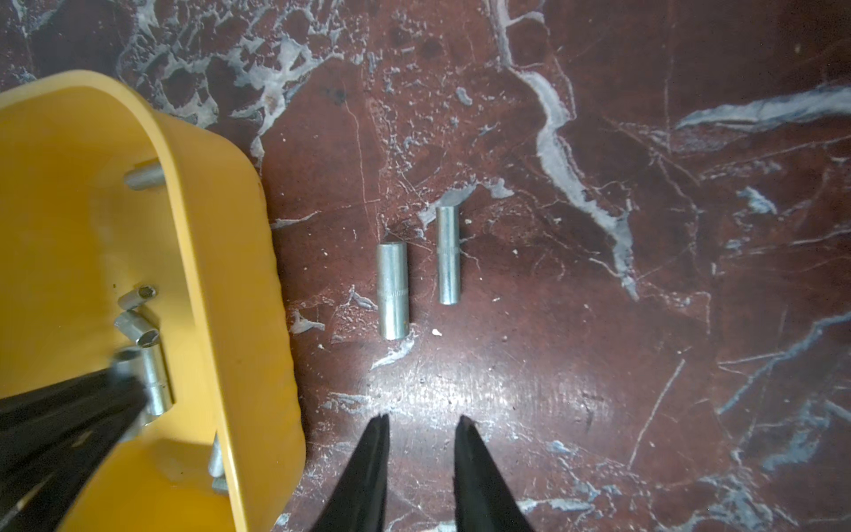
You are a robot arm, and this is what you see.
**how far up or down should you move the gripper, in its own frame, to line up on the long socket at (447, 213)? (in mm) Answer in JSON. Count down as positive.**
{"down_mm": -41}

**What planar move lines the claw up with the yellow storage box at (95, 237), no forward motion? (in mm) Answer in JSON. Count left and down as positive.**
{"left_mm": 228, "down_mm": -9}

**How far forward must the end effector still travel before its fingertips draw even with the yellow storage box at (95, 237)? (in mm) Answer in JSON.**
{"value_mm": 129}

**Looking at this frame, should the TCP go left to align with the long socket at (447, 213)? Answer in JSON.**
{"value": false}

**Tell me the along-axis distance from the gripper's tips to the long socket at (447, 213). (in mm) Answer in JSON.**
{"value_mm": 82}

